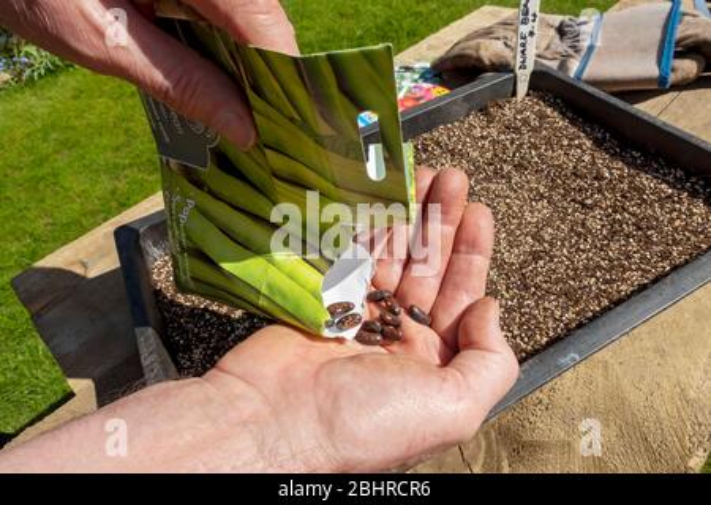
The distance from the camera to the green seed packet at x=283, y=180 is 16.9 inches.
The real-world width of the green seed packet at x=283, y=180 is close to 4.4 inches.
